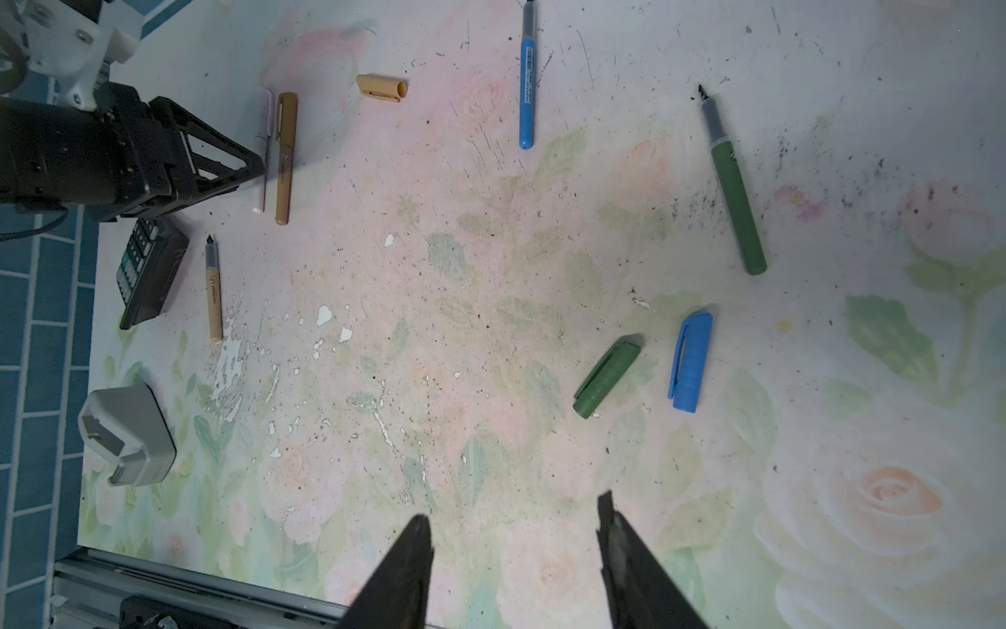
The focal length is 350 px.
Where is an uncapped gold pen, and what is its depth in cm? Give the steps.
Pixel: (214, 289)
Edges: (210, 235), (217, 341)
Span in the image = √((217 − 210)² + (341 − 235)²) = 106 px
Real span ≈ 12.3 cm
Distance = focal length × real span ÷ span in the image = 350 × 12.3 ÷ 106 = 40.6 cm
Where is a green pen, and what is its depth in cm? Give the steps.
Pixel: (735, 185)
Edges: (704, 89), (757, 275)
Span in the image = √((757 − 704)² + (275 − 89)²) = 193 px
Real span ≈ 12.2 cm
Distance = focal length × real span ÷ span in the image = 350 × 12.2 ÷ 193 = 22.1 cm
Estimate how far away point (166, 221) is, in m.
0.447
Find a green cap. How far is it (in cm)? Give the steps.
Pixel: (608, 375)
Edges: (577, 411), (631, 342)
Span in the image = √((631 − 577)² + (411 − 342)²) = 88 px
Real span ≈ 5.6 cm
Distance = focal length × real span ÷ span in the image = 350 × 5.6 ÷ 88 = 22.3 cm
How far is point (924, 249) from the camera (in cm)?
19.1
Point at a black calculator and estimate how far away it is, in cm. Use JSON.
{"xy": [149, 272], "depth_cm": 43.5}
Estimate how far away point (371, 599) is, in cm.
6.7
